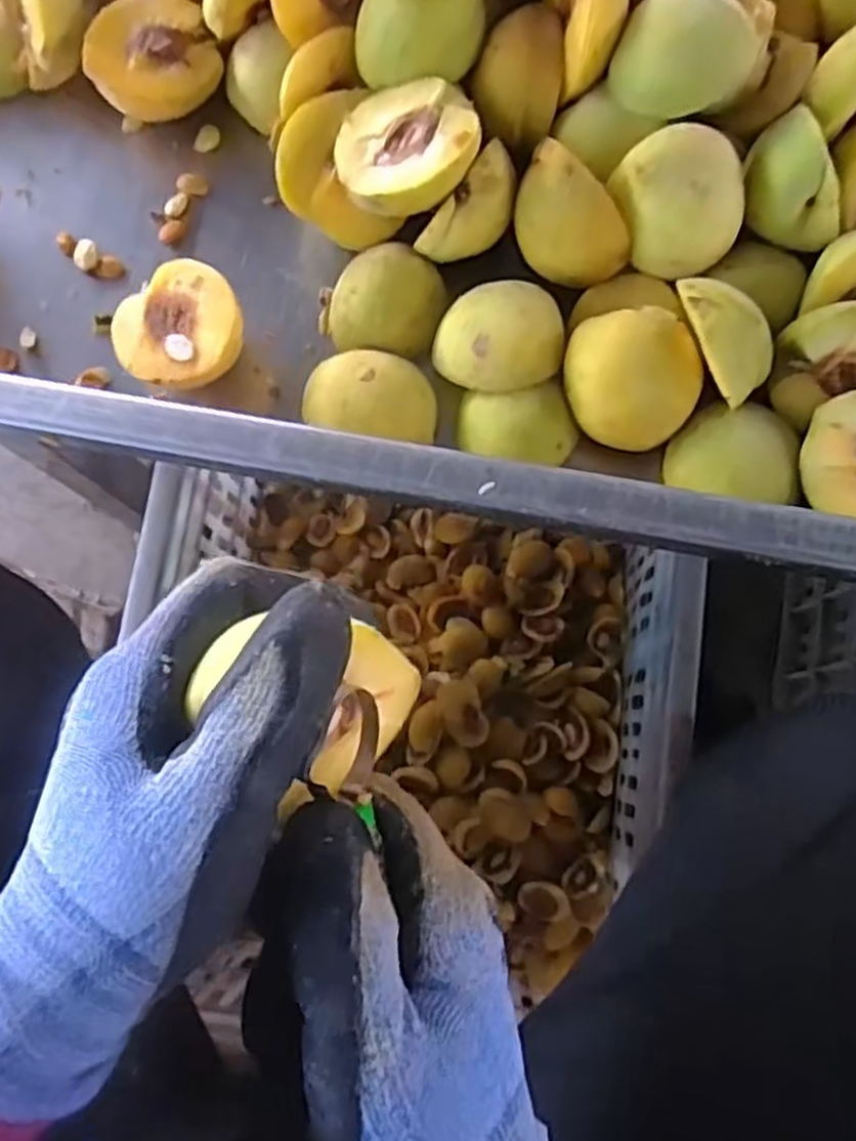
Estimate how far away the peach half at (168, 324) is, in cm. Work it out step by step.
Opposite edges: (110, 325), (243, 325)
Physical size: about 6.3 cm
Apparent size = 243 - 110 = 133 px
Focal length: about 800 px
Depth = focal length * physical size / apparent size = 800 * 6.3 / 133 = 37.9 cm
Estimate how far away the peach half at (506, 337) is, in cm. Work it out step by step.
Opposite edges: (435, 337), (565, 337)
Physical size: about 5.8 cm
Apparent size = 565 - 435 = 130 px
Depth = focal length * physical size / apparent size = 800 * 5.8 / 130 = 35.7 cm
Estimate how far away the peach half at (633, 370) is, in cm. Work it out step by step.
Opposite edges: (637, 308), (637, 453)
Physical size: about 6.3 cm
Apparent size = 453 - 308 = 145 px
Depth = focal length * physical size / apparent size = 800 * 6.3 / 145 = 34.8 cm
